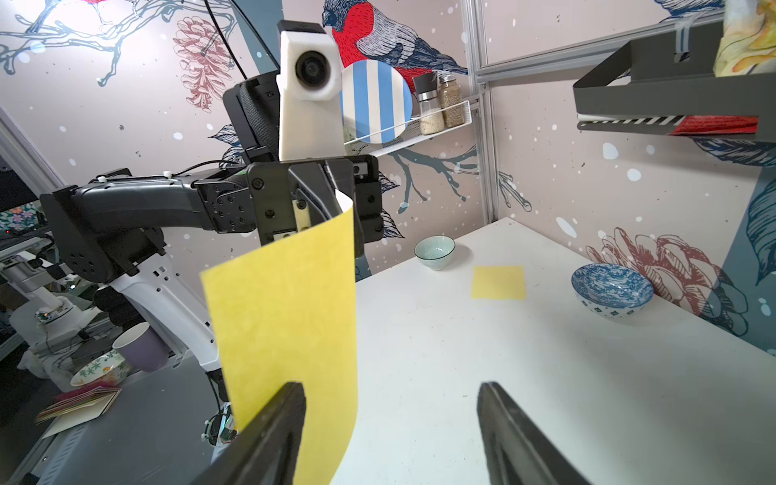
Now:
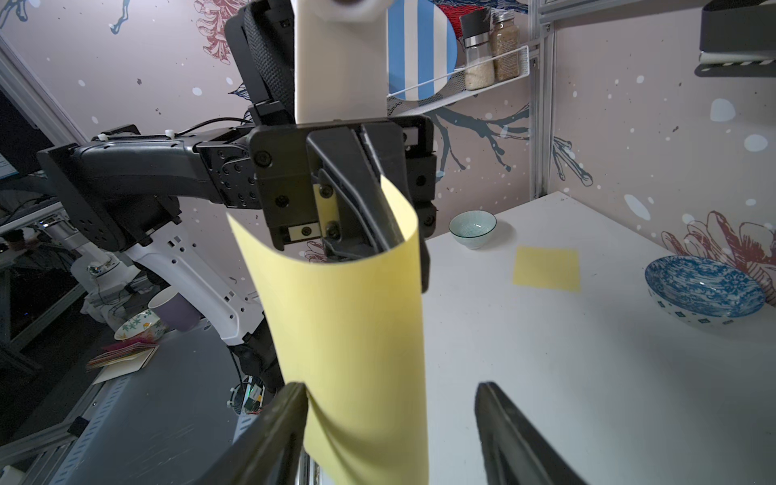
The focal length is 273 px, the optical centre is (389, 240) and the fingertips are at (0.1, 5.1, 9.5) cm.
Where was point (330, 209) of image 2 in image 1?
[304, 217]
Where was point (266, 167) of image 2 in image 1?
[260, 189]
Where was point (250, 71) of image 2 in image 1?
[243, 127]
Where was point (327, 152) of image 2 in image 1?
[301, 178]
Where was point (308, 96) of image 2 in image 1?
[289, 144]
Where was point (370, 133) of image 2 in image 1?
[331, 166]
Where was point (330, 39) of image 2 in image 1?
[303, 109]
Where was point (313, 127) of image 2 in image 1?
[292, 162]
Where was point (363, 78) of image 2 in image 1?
[325, 132]
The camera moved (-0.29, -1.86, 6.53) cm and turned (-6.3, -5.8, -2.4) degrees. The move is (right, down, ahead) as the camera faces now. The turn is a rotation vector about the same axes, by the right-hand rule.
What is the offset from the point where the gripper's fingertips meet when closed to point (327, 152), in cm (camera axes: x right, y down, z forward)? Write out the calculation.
Match in image 1: (301, 178)
Lens distortion: small
Without the rotation = (301, 178) rotated by (6.3, 5.8, 2.4) degrees = (332, 144)
Parallax in y = 144 − 152 = -8 px, too small to triangulate
Depth by eye ≈ 11.9 cm
Right of the camera ≈ -2.7 cm
Down from the camera ≈ -3.6 cm
Offset = (right, down, depth) − fingertips = (-2.7, -3.6, 11.9) − (0.1, 5.1, 9.5) = (-2.8, -8.7, 2.4) cm
Would closing now pinch that exact spot? no
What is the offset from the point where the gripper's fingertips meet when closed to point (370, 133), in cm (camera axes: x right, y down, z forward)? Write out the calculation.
Match in image 1: (331, 166)
Lens distortion: small
Without the rotation = (331, 166) rotated by (6.3, 5.8, 2.4) degrees = (362, 132)
Parallax in x = 362 − 370 = -8 px, too small to triangulate
Depth by eye ≈ 12.9 cm
Right of the camera ≈ -0.9 cm
Down from the camera ≈ -4.7 cm
Offset = (right, down, depth) − fingertips = (-0.9, -4.7, 12.9) − (0.1, 5.1, 9.5) = (-1.0, -9.8, 3.4) cm
Would closing now pinch that exact spot? no
